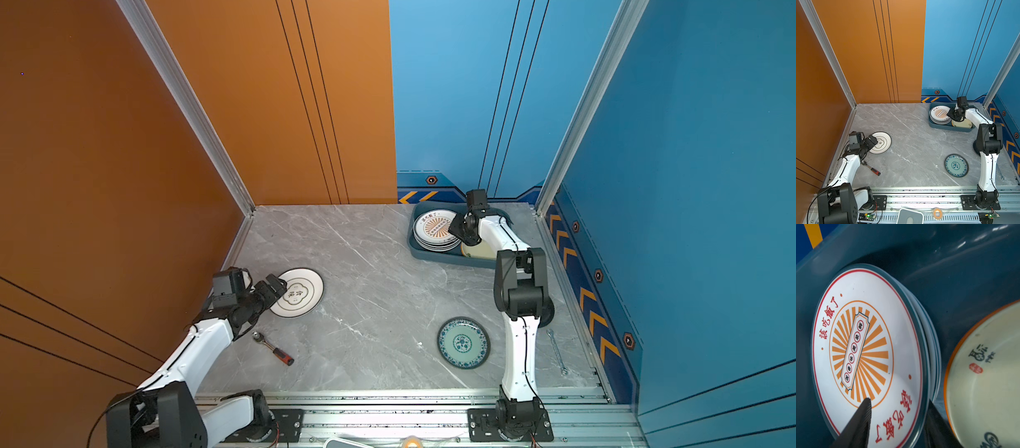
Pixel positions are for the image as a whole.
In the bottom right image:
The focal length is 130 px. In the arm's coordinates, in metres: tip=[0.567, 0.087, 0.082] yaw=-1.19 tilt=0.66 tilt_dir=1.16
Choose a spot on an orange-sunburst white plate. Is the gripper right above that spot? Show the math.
Orange-sunburst white plate: at (860, 348)
Where the gripper would land: (902, 396)
Gap right in the image ≈ -0.059 m
Gap up in the image ≈ 0.033 m
Image right, in the arm's axes = (cos(yaw), sin(yaw)) = (cos(-1.19), sin(-1.19)) = (0.372, -0.928)
Image up, in the arm's axes = (-sin(yaw), cos(yaw)) = (0.928, 0.372)
Move = gap right * image right + gap up * image up = -0.059 * (0.372, -0.928) + 0.033 * (0.928, 0.372) = (0.009, 0.067) m
New position = tip + move = (0.567, 0.087) + (0.009, 0.067) = (0.576, 0.154) m
Length of the move = sqrt(0.009^2 + 0.067^2) = 0.068 m
Lined up (within 0.02 m)? 0.068 >= 0.02, so no
